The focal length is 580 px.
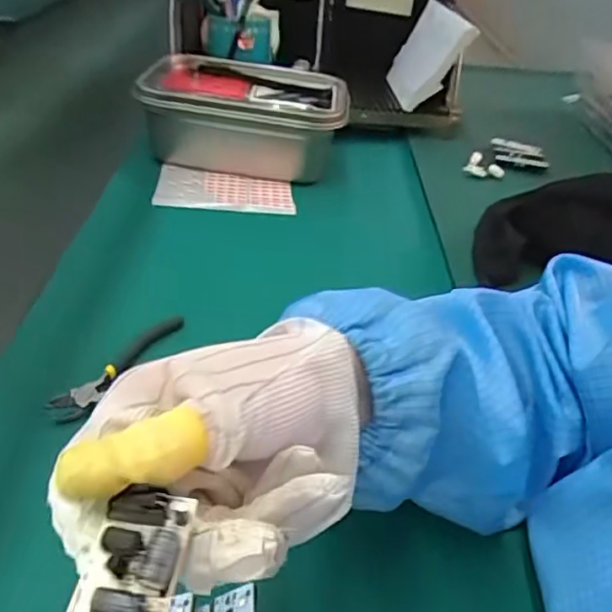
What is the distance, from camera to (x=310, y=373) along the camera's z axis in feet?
0.675

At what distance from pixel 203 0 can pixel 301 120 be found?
287 millimetres

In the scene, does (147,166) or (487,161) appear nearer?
(147,166)

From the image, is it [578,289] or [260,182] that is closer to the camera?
[578,289]

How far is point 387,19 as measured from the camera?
3.189 ft

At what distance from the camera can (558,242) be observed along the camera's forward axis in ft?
1.837

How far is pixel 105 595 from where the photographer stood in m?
0.136

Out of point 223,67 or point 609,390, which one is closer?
point 609,390

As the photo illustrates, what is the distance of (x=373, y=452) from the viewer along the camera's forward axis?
0.793ft

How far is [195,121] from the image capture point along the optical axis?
66.2 cm

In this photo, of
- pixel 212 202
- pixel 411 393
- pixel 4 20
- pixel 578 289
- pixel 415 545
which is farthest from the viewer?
pixel 4 20

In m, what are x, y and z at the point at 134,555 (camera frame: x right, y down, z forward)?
(-0.043, 0.063, 0.147)

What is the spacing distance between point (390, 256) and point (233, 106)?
0.243 m

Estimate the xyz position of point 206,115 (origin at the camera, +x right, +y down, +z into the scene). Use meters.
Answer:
(-0.111, -0.214, 0.655)

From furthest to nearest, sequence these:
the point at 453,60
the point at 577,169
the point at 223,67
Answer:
the point at 577,169, the point at 453,60, the point at 223,67

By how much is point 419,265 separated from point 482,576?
391 millimetres

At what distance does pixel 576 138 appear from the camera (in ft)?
3.058

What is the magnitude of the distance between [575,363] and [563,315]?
4.4 centimetres

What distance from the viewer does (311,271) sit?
0.698 meters

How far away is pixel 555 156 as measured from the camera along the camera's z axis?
3.100 ft

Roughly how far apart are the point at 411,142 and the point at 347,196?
21.5cm

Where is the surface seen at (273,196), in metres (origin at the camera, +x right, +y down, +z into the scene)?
(-0.037, -0.125, 0.668)

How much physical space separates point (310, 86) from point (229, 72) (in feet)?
0.340
